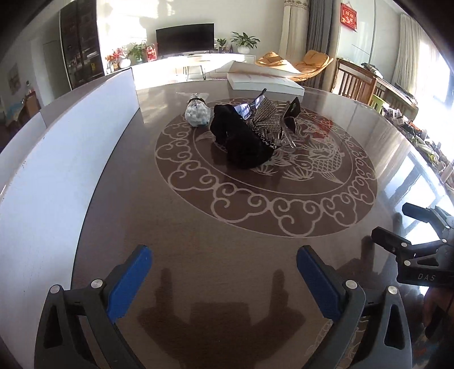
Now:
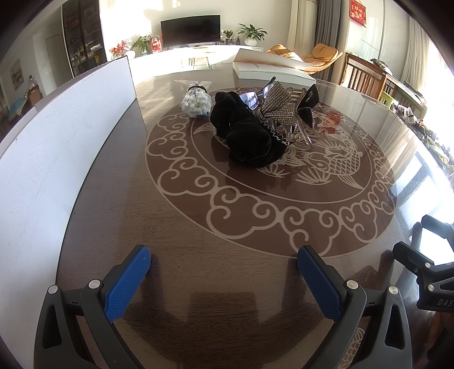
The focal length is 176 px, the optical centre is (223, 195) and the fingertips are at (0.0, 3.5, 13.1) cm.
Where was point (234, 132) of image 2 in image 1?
[230, 139]
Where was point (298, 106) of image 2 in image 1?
[283, 116]
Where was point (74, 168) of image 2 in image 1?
[90, 169]
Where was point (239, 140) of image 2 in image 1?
[235, 146]
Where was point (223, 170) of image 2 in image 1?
[222, 170]
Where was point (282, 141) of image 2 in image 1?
[270, 145]
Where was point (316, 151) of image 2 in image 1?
[301, 154]
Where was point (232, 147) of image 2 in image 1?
[229, 151]
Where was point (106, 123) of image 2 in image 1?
[115, 131]
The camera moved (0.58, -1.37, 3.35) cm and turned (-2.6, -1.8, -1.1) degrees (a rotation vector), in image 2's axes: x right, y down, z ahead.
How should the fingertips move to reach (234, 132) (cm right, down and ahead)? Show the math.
Match in image 1: (230, 139)
Lens distortion: small
Corrected for the turn = (230, 139) rotated by (2.6, 1.8, 1.1) degrees = (237, 130)
Shift in x = 237 - 234 = 3 px, too small to triangulate
Estimated depth ~ 15.1 cm
Right of the camera ~ 1.0 cm
Down from the camera ~ -5.7 cm
From the fingertips = (right, down, depth) - fingertips = (1.0, -5.7, 15.1) - (0.0, 3.5, 13.1) = (1.0, -9.2, 2.0) cm
If I closed now, would that point be between the fingertips? no
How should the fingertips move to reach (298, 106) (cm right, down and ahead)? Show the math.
Match in image 1: (283, 116)
Lens distortion: too large to triangulate
Estimated depth ~ 14.2 cm
Right of the camera ~ 7.2 cm
Down from the camera ~ -8.6 cm
From the fingertips = (right, down, depth) - fingertips = (7.2, -8.6, 14.2) - (0.0, 3.5, 13.1) = (7.2, -12.1, 1.1) cm
If I closed now, would that point be between the fingertips? no
